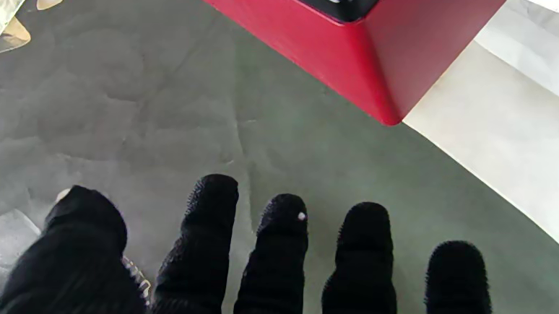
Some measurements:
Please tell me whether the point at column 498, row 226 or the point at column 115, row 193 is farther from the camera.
The point at column 115, row 193, I'd say.
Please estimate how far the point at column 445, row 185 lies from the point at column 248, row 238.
approx 311 millimeters
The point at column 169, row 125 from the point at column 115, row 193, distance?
It comes to 167 millimeters.
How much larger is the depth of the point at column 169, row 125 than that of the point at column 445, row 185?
The gap is 150 millimeters.
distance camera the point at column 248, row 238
653 millimeters, roughly.
